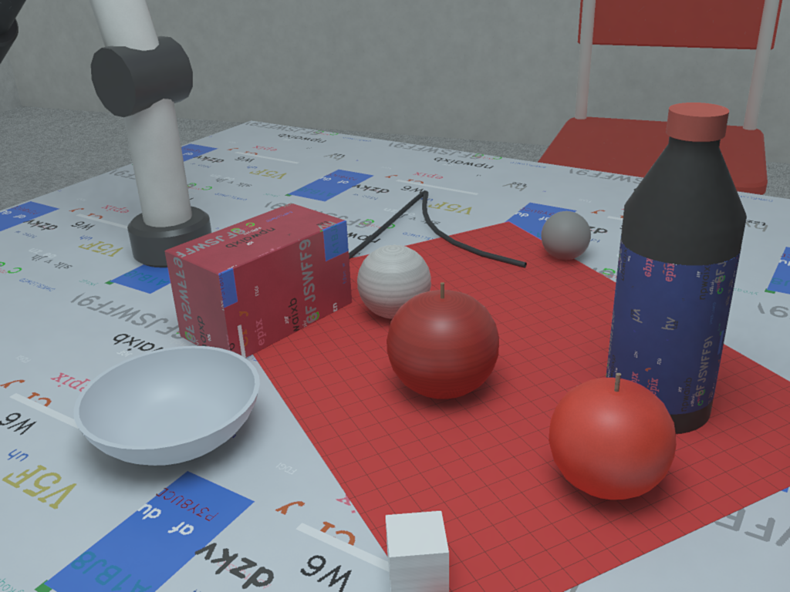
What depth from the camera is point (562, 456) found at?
41.0 cm

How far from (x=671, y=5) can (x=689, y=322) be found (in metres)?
1.522

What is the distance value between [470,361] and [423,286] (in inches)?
4.74

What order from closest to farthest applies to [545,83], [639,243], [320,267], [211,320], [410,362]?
1. [639,243]
2. [410,362]
3. [211,320]
4. [320,267]
5. [545,83]

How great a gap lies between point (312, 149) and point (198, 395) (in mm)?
570

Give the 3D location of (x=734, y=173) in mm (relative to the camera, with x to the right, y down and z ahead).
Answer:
(654, -236, 1519)

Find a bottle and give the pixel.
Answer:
(679, 268)

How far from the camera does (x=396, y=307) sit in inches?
22.99

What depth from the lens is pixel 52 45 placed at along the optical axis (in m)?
3.983

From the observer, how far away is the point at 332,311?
24.48 inches

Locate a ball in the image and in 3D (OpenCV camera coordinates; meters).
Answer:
(392, 279), at (-0.002, -0.012, 0.576)

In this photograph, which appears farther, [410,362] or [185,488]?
[410,362]

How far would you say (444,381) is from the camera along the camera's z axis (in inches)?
18.93

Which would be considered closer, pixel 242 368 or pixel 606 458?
pixel 606 458

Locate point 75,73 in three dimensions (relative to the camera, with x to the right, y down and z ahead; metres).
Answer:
(-1.623, -1.133, 4.007)

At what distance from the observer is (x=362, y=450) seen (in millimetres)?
469

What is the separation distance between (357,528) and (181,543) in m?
0.091

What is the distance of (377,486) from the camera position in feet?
1.444

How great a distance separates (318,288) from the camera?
60.2 centimetres
